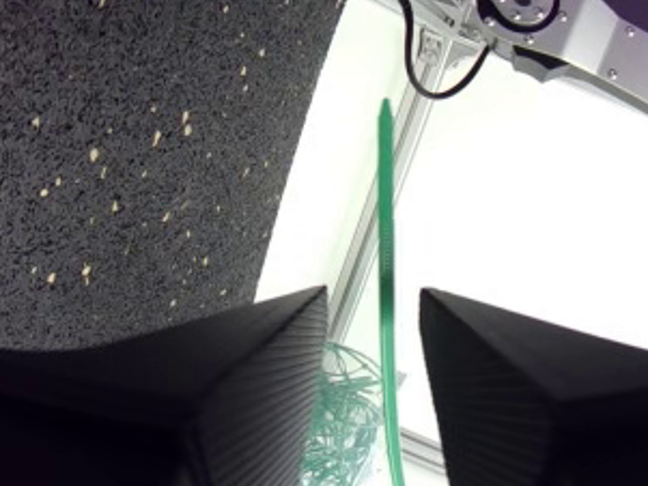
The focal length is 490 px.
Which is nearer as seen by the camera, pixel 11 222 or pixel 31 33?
pixel 31 33

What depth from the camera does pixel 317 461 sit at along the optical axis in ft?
1.573

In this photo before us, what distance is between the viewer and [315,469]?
0.479m

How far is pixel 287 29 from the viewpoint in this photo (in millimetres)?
272

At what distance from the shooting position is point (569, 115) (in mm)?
619

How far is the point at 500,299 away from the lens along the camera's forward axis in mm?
748

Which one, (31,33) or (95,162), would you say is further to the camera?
(95,162)

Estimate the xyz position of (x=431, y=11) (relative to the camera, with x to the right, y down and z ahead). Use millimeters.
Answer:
(111, -243, 465)

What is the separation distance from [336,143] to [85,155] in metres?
0.338

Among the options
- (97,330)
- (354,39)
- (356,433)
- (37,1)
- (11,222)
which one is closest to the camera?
(37,1)

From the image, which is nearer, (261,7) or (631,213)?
(261,7)

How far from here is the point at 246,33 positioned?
0.238 metres

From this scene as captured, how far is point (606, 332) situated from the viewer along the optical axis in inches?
27.43

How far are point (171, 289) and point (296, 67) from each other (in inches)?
6.39

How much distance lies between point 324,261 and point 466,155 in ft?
0.861

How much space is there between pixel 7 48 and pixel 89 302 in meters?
0.132

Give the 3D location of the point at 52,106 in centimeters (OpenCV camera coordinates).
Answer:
(-9.8, -4.4, 15.0)

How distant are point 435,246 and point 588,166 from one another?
26.7 cm

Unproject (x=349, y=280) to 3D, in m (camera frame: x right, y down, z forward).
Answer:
(0.041, 0.061, 0.792)

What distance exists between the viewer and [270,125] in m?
0.315

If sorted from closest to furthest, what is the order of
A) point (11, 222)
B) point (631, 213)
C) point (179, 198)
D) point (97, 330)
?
1. point (11, 222)
2. point (97, 330)
3. point (179, 198)
4. point (631, 213)

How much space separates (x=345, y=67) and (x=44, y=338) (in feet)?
1.090

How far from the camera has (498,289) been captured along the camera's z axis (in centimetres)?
74.4
